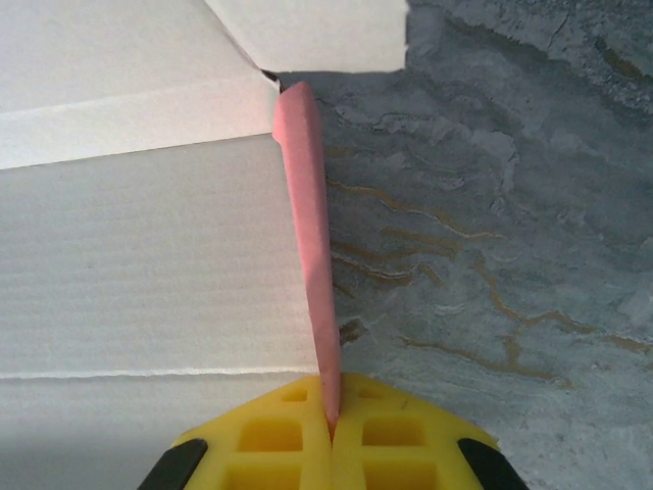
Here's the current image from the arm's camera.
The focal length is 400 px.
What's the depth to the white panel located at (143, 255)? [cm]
12 centimeters.
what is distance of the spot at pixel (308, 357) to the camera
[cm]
12 centimeters.
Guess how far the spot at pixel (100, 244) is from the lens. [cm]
13 centimeters.
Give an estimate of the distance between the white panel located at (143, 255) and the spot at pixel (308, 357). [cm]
6 centimeters.
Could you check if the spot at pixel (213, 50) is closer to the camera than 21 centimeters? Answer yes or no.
Yes.
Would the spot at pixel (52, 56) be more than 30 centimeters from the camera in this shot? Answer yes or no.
No.
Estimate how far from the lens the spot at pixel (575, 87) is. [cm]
11 centimeters.
